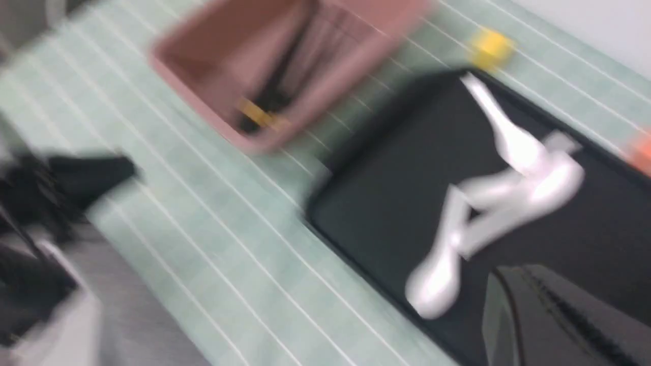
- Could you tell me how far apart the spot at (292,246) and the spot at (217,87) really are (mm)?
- About 257 millimetres.
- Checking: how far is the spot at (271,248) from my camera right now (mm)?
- About 544 millimetres.
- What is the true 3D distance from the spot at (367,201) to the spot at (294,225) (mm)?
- About 93 millimetres.
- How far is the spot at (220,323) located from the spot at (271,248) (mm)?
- About 100 millimetres.
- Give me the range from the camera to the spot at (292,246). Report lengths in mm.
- About 541 millimetres.
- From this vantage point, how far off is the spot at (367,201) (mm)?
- About 548 millimetres.
